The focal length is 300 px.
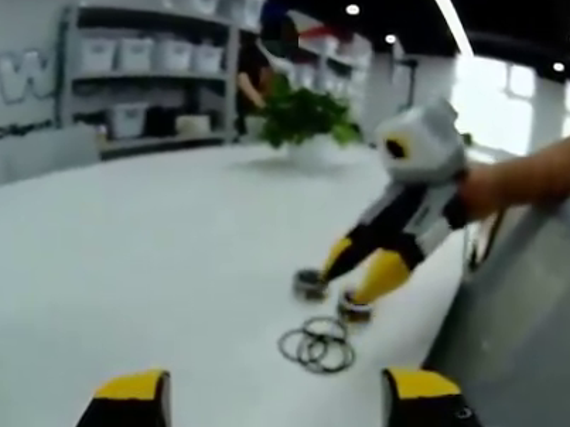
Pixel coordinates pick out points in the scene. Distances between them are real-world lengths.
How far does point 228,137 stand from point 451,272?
2551mm

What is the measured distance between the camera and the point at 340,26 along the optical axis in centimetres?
405.0

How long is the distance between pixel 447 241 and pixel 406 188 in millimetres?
324

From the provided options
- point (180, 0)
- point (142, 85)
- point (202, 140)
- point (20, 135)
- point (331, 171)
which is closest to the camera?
point (331, 171)

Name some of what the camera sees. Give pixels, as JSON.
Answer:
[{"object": "rings", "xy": [317, 347]}]

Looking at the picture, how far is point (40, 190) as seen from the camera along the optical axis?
0.664 m

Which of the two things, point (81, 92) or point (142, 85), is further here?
point (142, 85)

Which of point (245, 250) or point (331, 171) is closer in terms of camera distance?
point (245, 250)

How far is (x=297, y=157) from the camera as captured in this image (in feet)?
3.324

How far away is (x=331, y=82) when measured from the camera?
4.003 meters

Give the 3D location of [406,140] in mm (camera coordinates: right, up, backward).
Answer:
(106, 64, -243)

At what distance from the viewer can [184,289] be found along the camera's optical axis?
326mm

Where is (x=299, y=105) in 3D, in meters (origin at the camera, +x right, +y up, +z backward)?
(0.047, 0.345, -0.919)

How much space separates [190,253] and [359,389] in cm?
29.1

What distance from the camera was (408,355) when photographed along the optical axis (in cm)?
24.9

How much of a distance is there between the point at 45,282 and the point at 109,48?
2093 mm

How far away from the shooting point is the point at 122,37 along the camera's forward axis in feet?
6.820

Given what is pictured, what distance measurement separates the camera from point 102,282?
12.40 inches
